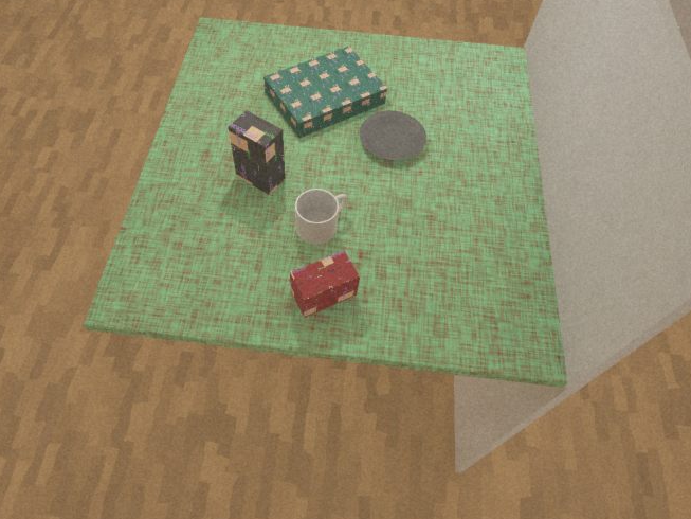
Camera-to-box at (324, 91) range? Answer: The camera depth at the box at (324, 91) is 1.33 metres.
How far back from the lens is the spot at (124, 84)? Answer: From where the picture was taken, the spot at (124, 84) is about 2.62 metres away.
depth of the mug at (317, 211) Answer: The mug at (317, 211) sits 1.20 metres from the camera.
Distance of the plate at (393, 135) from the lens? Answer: The plate at (393, 135) lies at roughly 1.33 metres from the camera.
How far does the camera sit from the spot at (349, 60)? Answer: Relative to the camera, the spot at (349, 60) sits at a depth of 1.39 metres.
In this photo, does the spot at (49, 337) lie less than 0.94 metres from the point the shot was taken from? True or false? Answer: false
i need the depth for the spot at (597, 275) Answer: The camera sees the spot at (597, 275) at a depth of 0.96 metres.
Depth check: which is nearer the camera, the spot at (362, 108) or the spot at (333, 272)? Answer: Of the spot at (362, 108) and the spot at (333, 272), the camera is closer to the spot at (333, 272).
